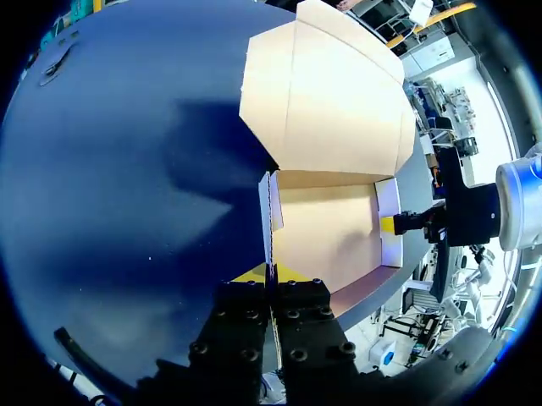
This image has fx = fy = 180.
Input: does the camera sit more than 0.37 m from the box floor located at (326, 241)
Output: No.
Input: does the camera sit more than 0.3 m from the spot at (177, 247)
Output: No.
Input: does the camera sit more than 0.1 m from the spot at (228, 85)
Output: Yes.
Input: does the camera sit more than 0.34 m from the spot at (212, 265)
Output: No.
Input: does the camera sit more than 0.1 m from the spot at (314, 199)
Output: Yes.
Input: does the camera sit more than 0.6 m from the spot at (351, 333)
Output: Yes.
